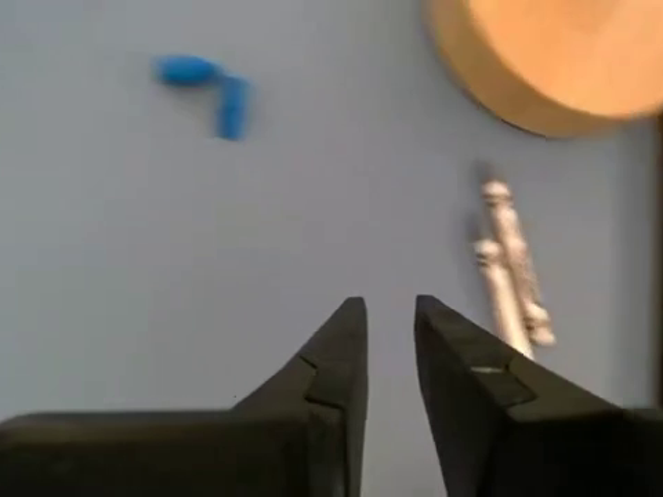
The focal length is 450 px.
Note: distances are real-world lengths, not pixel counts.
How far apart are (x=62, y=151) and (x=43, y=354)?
0.079m

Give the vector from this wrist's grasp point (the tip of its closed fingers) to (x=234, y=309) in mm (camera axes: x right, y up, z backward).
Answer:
(-54, -8, -81)

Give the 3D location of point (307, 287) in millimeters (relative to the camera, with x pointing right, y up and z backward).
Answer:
(-10, -17, -196)

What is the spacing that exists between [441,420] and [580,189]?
187 millimetres

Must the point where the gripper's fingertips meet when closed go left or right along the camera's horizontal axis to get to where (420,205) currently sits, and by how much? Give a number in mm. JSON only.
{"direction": "right", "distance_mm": 27}

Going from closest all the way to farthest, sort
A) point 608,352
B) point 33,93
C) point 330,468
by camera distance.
1. point 330,468
2. point 33,93
3. point 608,352

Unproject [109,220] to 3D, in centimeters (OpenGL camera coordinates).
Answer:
(-8.8, 1.1, -18.2)

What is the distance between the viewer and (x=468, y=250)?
0.211 metres

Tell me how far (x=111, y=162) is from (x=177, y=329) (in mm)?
72

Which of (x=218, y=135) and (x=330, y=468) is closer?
(x=330, y=468)

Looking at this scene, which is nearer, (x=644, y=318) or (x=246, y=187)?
(x=246, y=187)

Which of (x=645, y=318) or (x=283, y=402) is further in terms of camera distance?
(x=645, y=318)

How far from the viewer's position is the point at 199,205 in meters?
0.189

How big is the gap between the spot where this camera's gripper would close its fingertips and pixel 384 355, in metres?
0.097

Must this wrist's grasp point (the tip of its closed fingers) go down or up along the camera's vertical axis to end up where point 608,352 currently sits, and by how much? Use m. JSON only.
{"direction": "down", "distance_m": 0.035}

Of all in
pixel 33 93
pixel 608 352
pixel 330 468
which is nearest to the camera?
pixel 330 468

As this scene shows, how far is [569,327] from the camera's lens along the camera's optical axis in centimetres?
21.9

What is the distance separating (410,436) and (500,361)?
0.476 feet

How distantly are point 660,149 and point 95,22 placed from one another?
28.0 centimetres

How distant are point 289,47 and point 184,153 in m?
0.066

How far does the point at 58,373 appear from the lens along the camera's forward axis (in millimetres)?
176

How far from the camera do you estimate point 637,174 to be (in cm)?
23.1

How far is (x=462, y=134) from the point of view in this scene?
0.213 m

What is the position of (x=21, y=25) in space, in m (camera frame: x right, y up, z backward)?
(-0.122, 0.088, -0.179)

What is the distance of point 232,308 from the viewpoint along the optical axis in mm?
189

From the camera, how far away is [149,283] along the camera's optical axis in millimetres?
184

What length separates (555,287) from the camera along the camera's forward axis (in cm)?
21.9
